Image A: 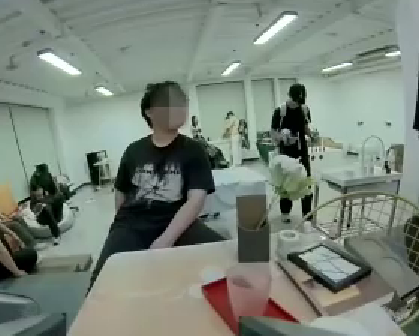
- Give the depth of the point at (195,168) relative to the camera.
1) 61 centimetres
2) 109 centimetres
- 2
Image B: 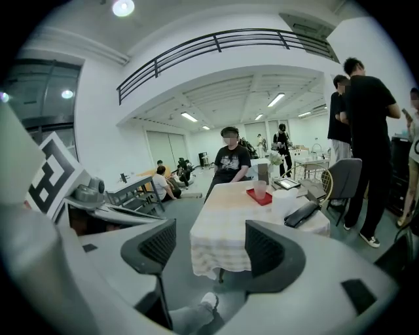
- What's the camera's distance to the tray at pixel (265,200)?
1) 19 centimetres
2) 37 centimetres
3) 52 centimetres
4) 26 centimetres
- 3
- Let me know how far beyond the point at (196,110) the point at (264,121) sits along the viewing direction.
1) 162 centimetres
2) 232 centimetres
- 1
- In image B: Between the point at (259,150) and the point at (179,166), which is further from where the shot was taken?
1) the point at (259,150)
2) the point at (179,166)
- 1
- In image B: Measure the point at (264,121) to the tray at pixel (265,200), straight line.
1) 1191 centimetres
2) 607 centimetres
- 2
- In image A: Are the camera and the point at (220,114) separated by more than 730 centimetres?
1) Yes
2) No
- 2
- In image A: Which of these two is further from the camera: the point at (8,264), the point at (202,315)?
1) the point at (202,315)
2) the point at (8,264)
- 2
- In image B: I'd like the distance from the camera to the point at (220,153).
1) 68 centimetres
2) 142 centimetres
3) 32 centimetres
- 2
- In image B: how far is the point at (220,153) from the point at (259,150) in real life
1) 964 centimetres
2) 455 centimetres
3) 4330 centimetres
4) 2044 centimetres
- 2
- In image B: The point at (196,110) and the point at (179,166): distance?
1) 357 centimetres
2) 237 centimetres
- 2
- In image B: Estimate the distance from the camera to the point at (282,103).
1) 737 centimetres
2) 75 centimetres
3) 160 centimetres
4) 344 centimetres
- 4
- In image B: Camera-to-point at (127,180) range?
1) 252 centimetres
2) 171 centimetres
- 2
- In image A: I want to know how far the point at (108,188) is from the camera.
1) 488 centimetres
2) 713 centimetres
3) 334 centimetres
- 1
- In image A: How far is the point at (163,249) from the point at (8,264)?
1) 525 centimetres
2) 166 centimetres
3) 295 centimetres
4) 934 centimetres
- 2
